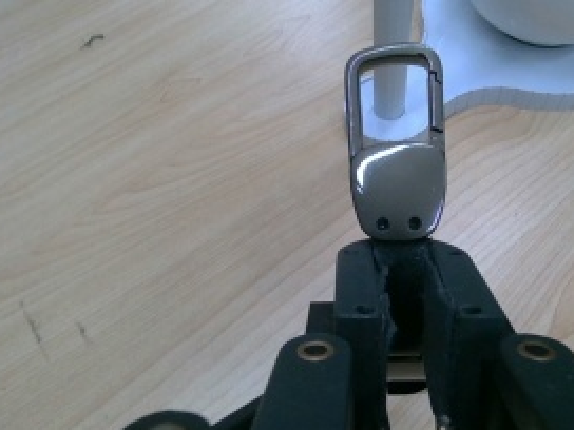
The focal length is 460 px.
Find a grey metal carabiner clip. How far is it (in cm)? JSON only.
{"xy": [397, 169], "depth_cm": 11.4}
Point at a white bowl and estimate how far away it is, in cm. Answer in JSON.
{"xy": [543, 22], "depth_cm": 27.0}
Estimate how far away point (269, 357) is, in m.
0.240
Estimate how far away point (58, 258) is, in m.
0.266
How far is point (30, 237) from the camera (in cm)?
27.3
